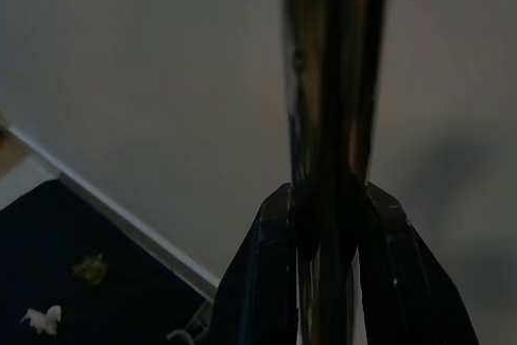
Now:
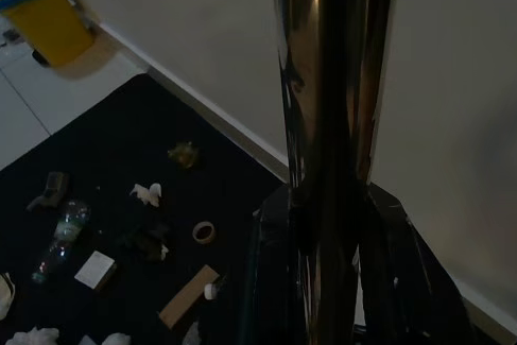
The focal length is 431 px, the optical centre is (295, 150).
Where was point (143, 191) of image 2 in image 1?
[38, 317]
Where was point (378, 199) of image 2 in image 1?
on the gripper
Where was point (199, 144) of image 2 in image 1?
[108, 259]
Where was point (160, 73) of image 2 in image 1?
[73, 180]
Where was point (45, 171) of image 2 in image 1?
out of view
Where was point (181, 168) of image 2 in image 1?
[87, 286]
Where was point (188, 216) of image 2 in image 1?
[90, 344]
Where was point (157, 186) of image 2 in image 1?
[57, 309]
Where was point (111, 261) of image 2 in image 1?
out of view
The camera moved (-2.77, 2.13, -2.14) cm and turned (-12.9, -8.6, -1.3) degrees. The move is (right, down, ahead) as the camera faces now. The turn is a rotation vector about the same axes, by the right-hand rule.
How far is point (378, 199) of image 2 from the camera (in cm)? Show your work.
In image 1: it moves with the camera, so can't triangulate
Depth by eye ≈ 8.8 cm
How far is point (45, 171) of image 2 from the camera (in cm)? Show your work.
In image 1: out of view, so can't triangulate
Depth by eye ≈ 103.7 cm
